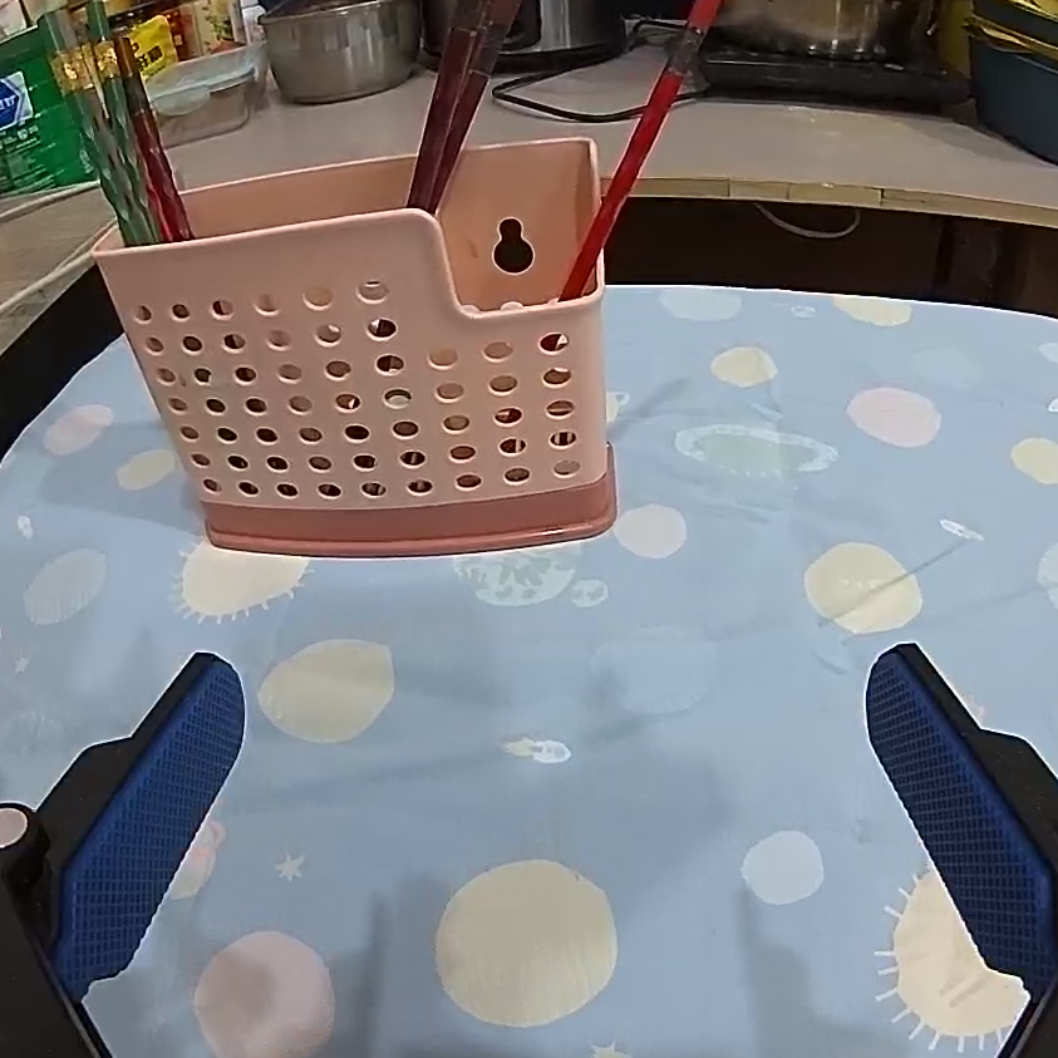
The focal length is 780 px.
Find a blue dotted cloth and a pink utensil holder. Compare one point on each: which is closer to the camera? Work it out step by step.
Blue dotted cloth: at (555, 913), depth ~ 19.9 cm
Pink utensil holder: at (367, 375), depth ~ 26.5 cm
Compare the depths: 19.9 < 26.5
Answer: blue dotted cloth
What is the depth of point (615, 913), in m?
0.197
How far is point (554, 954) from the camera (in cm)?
18.9
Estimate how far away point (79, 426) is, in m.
0.403
